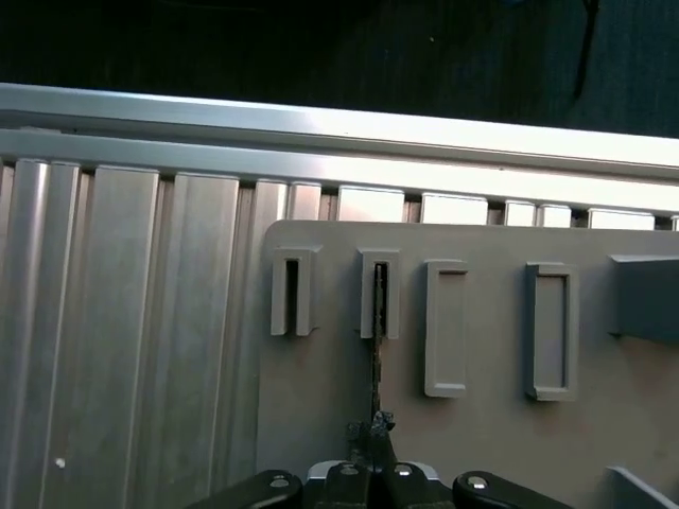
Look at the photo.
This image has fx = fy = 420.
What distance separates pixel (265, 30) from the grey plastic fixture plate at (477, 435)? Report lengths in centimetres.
105.5 cm
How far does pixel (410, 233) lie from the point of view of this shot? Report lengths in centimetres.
19.1 cm
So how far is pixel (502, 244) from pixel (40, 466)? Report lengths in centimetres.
24.1 cm
